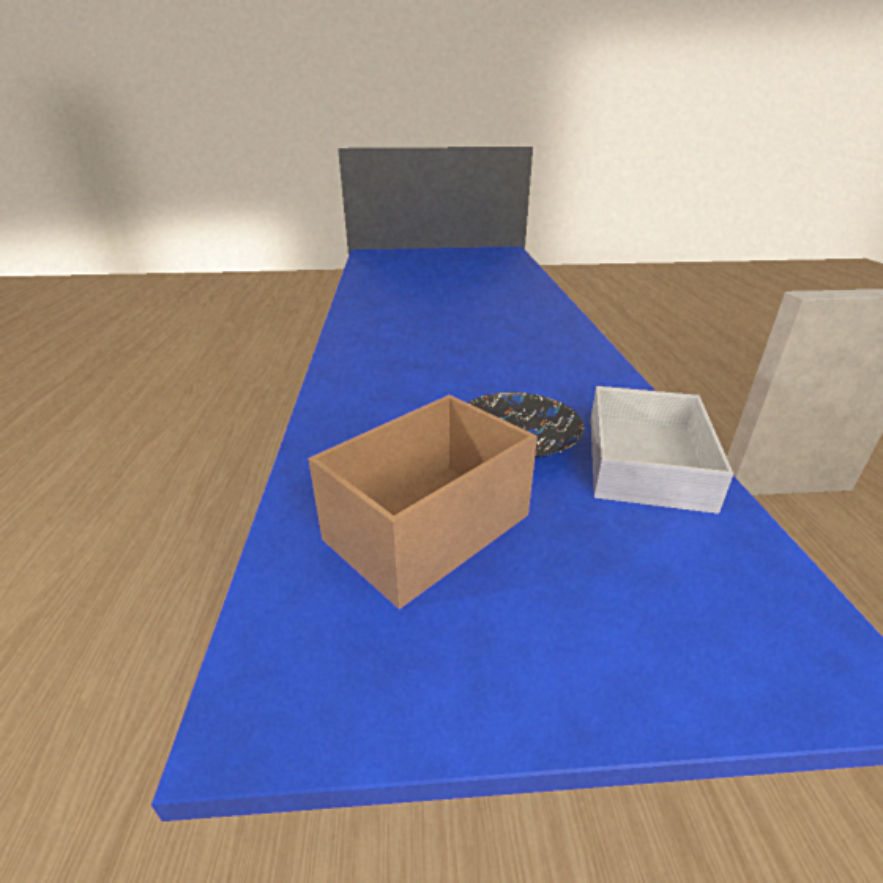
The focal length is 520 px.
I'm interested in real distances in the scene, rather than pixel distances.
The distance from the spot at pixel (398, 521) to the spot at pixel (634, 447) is 17.0 in.
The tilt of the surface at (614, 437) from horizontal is 0 degrees.
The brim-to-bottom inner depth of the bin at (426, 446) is 4.2 in.
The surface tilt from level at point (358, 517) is 90 degrees.
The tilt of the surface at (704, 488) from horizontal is 90 degrees.
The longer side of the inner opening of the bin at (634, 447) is 7.5 in.
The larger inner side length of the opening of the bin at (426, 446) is 7.5 in.
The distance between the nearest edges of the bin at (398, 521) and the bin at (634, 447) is 3.7 in.
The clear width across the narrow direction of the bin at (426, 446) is 4.9 in.
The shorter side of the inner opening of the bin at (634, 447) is 5.4 in.
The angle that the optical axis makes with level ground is 32 degrees.
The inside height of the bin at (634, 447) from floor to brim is 2.2 in.
